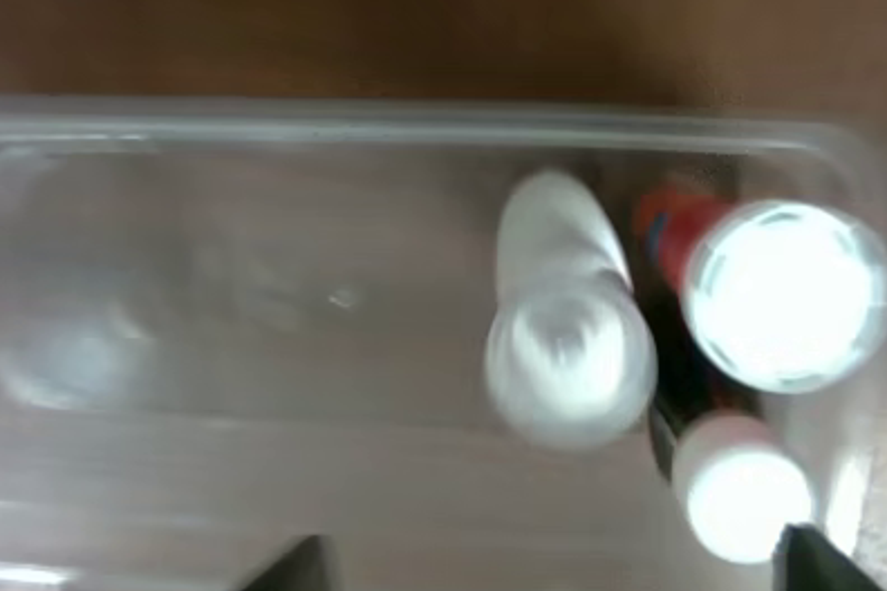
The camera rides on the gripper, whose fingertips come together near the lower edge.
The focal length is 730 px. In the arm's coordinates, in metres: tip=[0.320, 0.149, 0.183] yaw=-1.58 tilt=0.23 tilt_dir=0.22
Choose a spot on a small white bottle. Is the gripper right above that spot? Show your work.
Small white bottle: at (561, 321)
Where the gripper would land: (555, 298)
Error right in the image: about 0.003 m
Error up in the image: about 0.019 m, after correcting for the viewing angle (in raw pixels, the point is below the landing spot)
Image right, in the arm's axes = (cos(yaw), sin(yaw)) = (cos(-1.58), sin(-1.58)) = (-0.009, -1.000)
Image up, in the arm's axes = (-sin(yaw), cos(yaw)) = (1.000, -0.009)
Move = error right * image right + error up * image up = 0.003 * (-0.009, -1.000) + 0.019 * (1.000, -0.009) = (0.019, -0.003) m
Target = tip + move = (0.320, 0.149) + (0.019, -0.003) = (0.339, 0.146) m
Length of the move = sqrt(0.019^2 + (-0.003)^2) = 0.019 m
Lined up (within 0.02 m)? 0.019 < 0.02, so yes
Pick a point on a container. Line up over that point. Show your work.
Container: at (157, 298)
Where the gripper would land: (555, 298)
Error right in the image: about -0.159 m
Error up in the image: about -0.003 m
Image right, in the arm's axes = (cos(yaw), sin(yaw)) = (cos(-1.58), sin(-1.58)) = (-0.009, -1.000)
Image up, in the arm's axes = (-sin(yaw), cos(yaw)) = (1.000, -0.009)
Move = error right * image right + error up * image up = -0.159 * (-0.009, -1.000) + (-0.003) * (1.000, -0.009) = (-0.002, 0.159) m
Target = tip + move = (0.320, 0.149) + (-0.002, 0.159) = (0.318, 0.308) m
Length of the move = sqrt((-0.002)^2 + 0.159^2) = 0.159 m
Lined up before moving (within 0.02 m)? 0.159 >= 0.02, so no
